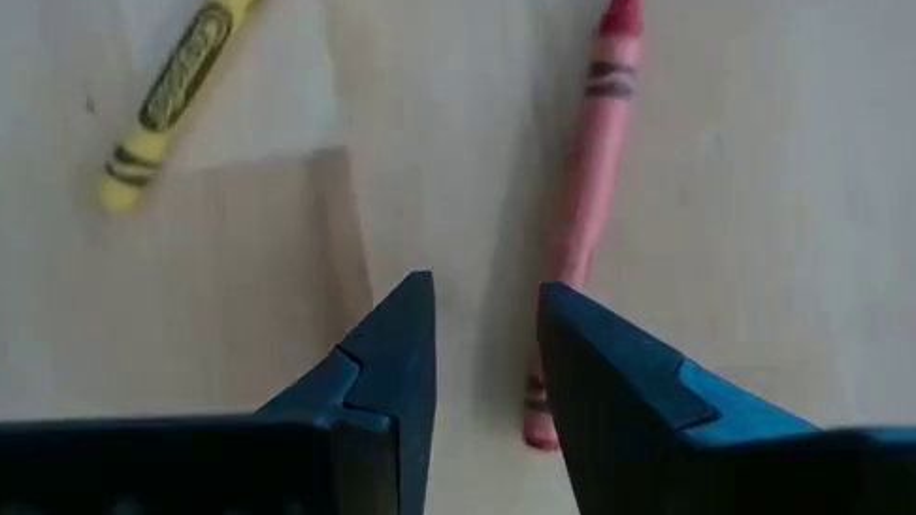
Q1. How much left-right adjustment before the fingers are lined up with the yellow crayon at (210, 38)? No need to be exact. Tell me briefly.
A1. Roughly 58mm left for the yellow crayon at (210, 38).

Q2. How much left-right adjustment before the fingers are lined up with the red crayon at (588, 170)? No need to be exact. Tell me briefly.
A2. Roughly 17mm right for the red crayon at (588, 170).

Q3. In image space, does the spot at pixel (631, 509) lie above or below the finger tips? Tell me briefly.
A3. In the 2D image, the spot at pixel (631, 509) is below the finger tips.

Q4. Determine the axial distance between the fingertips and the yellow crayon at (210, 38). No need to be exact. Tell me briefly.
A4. Around 30mm forward.

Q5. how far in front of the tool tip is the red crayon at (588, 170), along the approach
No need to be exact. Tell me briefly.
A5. About 18mm along the axis.

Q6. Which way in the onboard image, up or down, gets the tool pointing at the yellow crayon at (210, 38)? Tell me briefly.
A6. Move up in the image.

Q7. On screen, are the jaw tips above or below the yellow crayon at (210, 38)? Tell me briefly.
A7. The jaw tips appear below the yellow crayon at (210, 38) in the photo.

